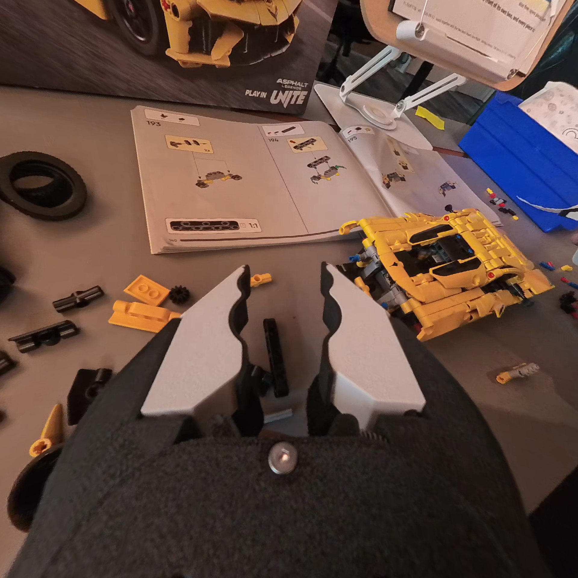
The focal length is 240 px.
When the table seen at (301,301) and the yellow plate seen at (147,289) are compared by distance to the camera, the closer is the yellow plate.
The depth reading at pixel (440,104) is 125.3 inches.
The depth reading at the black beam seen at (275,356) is 6.7 inches.
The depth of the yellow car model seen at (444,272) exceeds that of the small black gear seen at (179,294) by 1.0 inches.
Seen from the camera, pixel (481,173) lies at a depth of 20.0 inches.
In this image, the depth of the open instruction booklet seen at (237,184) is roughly 9.8 inches.
